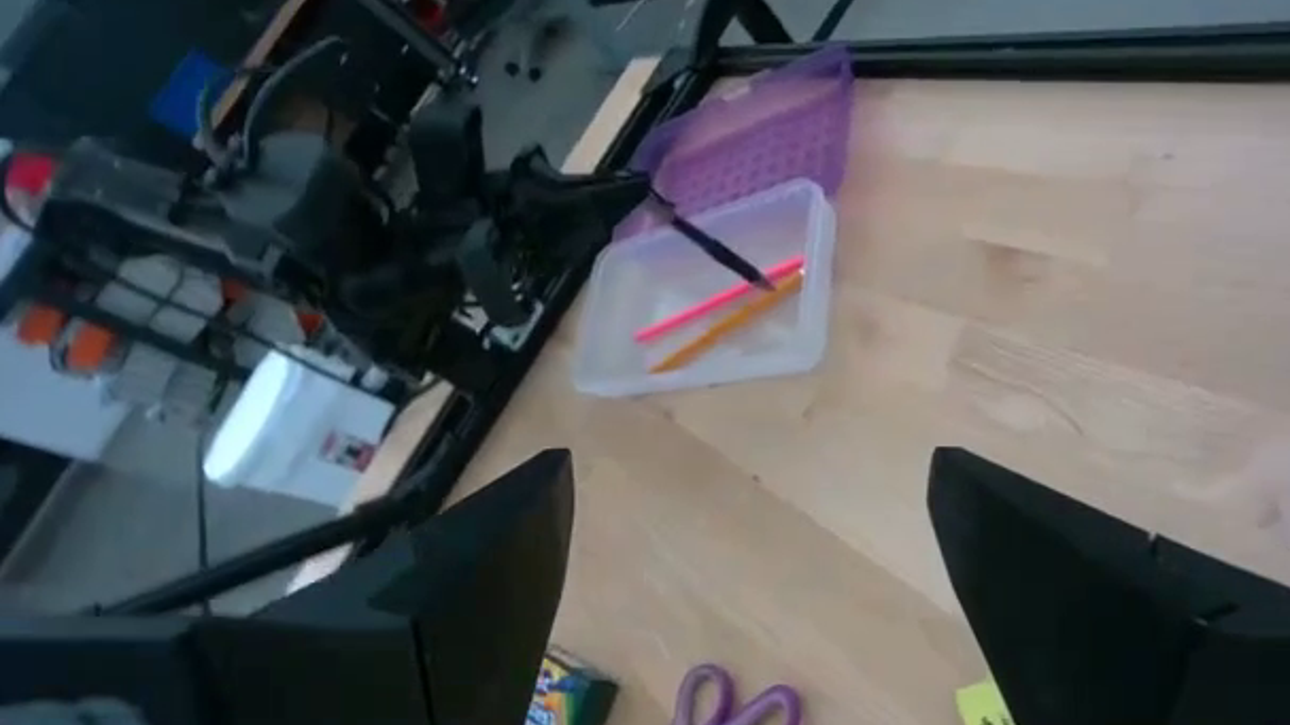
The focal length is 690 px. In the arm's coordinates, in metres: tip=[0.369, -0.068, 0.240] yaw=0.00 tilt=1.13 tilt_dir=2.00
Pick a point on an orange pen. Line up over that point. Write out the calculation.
Orange pen: at (740, 317)
Where the gripper would land: (1133, 681)
Gap right in the picture: about -0.165 m
Gap up in the picture: about 0.254 m
Picture right, in the arm's axes = (cos(yaw), sin(yaw)) = (cos(0.00), sin(0.00)) = (1.000, 0.000)
Picture up, in the arm's axes = (-sin(yaw), cos(yaw)) = (0.000, 1.000)
Move = gap right * picture right + gap up * picture up = -0.165 * (1.000, 0.000) + 0.254 * (0.000, 1.000) = (-0.165, 0.254) m
New position = tip + move = (0.369, -0.068) + (-0.165, 0.254) = (0.204, 0.186) m
Distance to move = sqrt((-0.165)^2 + 0.254^2) = 0.303 m
Lined up to begin with (within 0.02 m)? 0.303 >= 0.02, so no
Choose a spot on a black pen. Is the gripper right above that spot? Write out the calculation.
Black pen: at (715, 247)
Where the gripper would land: (1133, 681)
Gap right in the picture: about -0.156 m
Gap up in the picture: about 0.288 m
Picture right, in the arm's axes = (cos(yaw), sin(yaw)) = (cos(0.00), sin(0.00)) = (1.000, 0.000)
Picture up, in the arm's axes = (-sin(yaw), cos(yaw)) = (0.000, 1.000)
Move = gap right * picture right + gap up * picture up = -0.156 * (1.000, 0.000) + 0.288 * (0.000, 1.000) = (-0.156, 0.288) m
New position = tip + move = (0.369, -0.068) + (-0.156, 0.288) = (0.213, 0.220) m
Distance to move = sqrt((-0.156)^2 + 0.288^2) = 0.328 m
Lined up (within 0.02 m)? 0.328 >= 0.02, so no
